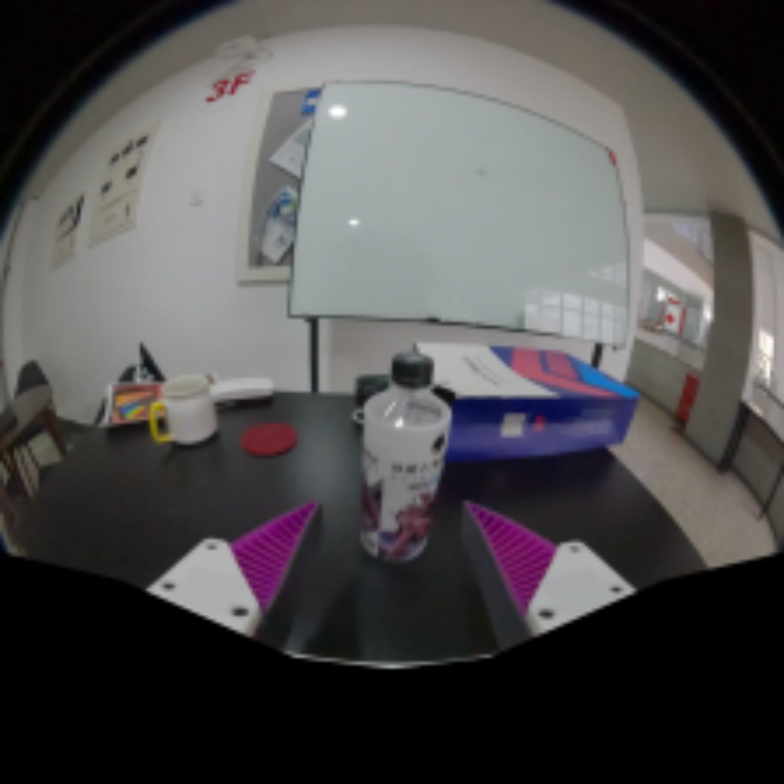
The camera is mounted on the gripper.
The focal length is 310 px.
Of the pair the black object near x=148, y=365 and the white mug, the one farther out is the black object.
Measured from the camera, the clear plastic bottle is 8.2 in away.
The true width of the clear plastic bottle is 2.3 in.
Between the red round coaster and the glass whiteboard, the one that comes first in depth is the red round coaster.
